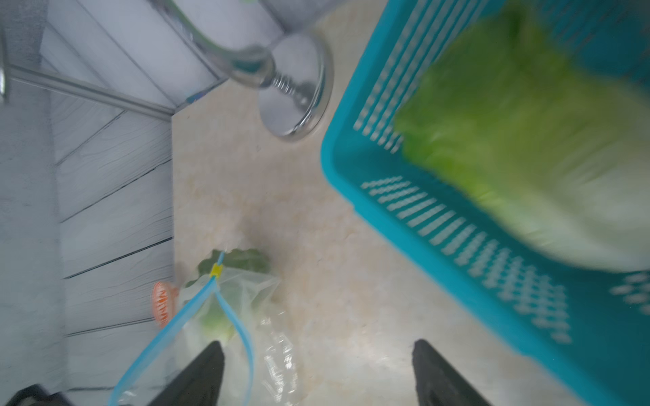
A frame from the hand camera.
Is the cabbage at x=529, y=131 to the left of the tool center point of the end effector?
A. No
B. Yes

A

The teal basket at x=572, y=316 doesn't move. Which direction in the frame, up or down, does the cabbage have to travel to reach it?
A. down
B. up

A

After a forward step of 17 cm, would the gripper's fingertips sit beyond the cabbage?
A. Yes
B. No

A

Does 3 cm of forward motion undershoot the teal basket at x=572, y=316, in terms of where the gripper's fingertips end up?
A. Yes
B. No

A

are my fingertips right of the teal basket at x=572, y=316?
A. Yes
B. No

B

